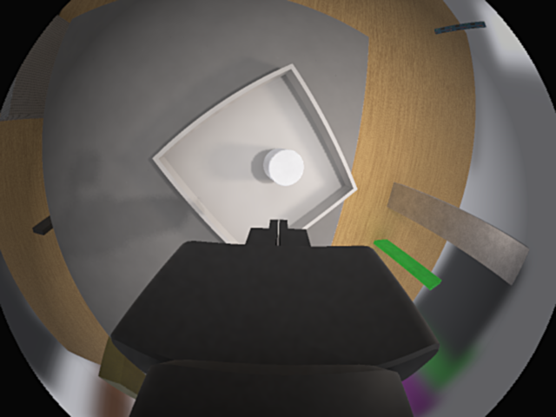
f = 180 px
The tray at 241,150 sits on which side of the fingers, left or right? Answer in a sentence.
Measured against the claw, the tray at 241,150 lies left.

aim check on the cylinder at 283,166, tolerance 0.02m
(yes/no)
No.

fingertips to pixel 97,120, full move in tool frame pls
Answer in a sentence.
My fingers reach pixel 97,120 once I move 0.280m left, 0.140m up and 0.057m forward.

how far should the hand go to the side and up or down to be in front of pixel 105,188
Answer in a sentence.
In the plane at right angles to the fingers, the tool must move to align with pixel 105,188 by 0.281m left and 0.027m up.

